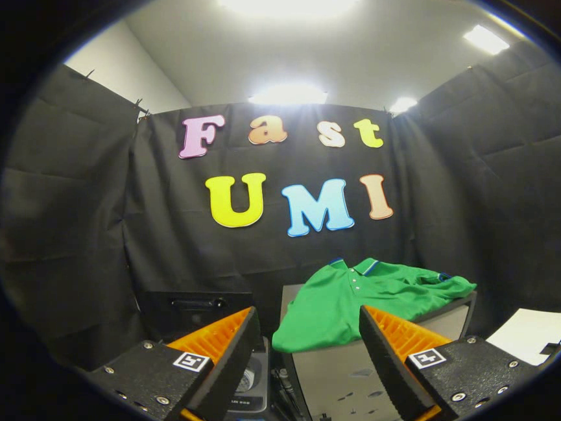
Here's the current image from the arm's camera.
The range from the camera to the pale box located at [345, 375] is 24.1 centimeters.
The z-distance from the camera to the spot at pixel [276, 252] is 106.9 centimeters.
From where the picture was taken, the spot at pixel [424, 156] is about 103.7 centimeters away.
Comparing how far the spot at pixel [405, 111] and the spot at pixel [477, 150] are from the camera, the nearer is the spot at pixel [477, 150].
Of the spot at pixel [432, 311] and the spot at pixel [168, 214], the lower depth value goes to the spot at pixel [432, 311].
